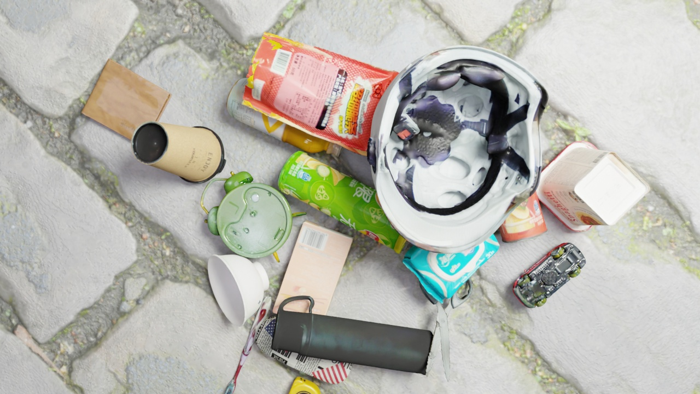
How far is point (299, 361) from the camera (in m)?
0.787
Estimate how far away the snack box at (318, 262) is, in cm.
80.8
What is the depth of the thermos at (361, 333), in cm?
77.2
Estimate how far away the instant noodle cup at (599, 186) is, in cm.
73.2
